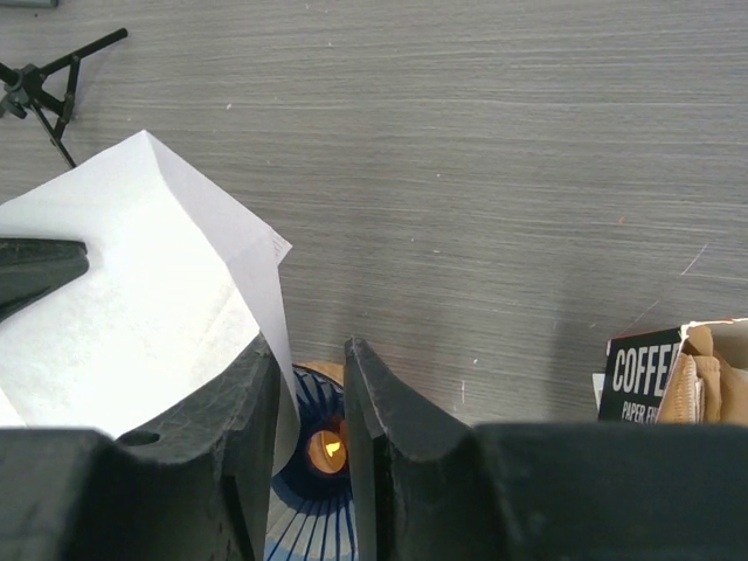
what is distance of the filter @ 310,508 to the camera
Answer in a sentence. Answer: Its depth is about 0.263m.
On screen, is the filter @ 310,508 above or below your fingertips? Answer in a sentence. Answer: The filter @ 310,508 appears below the fingertips in the image.
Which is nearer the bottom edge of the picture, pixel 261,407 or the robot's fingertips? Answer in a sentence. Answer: Pixel 261,407 is nearer the bottom of the picture than the robot's fingertips.
